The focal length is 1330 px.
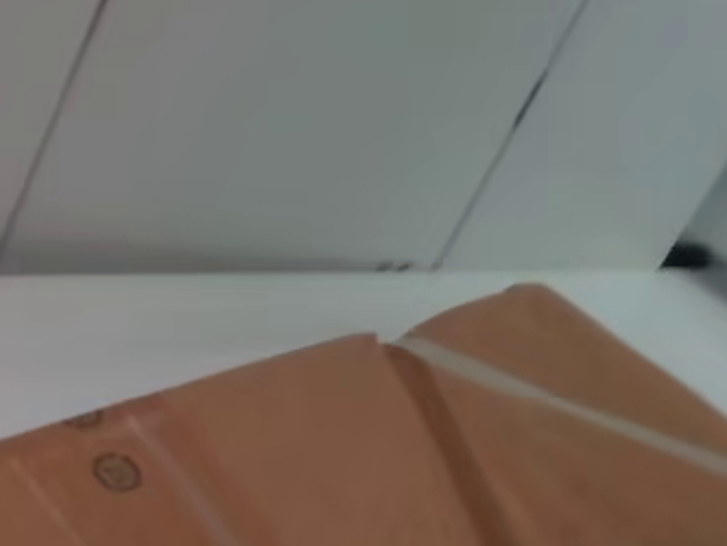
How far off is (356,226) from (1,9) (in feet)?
1.253

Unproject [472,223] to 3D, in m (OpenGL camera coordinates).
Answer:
(0.093, 0.042, -1.128)

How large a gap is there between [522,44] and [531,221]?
217 mm

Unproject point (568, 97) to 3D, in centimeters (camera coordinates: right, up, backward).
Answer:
(17.2, 14.8, -110.6)

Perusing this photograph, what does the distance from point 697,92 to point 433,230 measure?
32.7 centimetres

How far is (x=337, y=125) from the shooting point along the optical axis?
0.940m

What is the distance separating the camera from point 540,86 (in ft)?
3.513

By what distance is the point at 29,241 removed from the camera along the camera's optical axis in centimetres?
82.6

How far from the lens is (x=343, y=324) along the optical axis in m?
0.956

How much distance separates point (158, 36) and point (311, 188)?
0.212 metres

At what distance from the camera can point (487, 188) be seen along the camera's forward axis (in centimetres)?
111.2

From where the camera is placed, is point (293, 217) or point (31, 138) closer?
point (31, 138)

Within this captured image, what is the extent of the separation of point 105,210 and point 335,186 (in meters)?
0.195

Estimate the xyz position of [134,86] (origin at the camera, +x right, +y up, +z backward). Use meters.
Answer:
(-0.138, 0.113, -0.802)

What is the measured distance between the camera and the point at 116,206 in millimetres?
856

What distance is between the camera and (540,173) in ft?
3.771

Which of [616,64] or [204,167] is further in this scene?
[616,64]

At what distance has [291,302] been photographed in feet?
3.130

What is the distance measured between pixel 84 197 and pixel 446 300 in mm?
356

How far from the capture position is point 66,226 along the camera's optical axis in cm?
83.8

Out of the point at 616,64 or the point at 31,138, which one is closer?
the point at 31,138
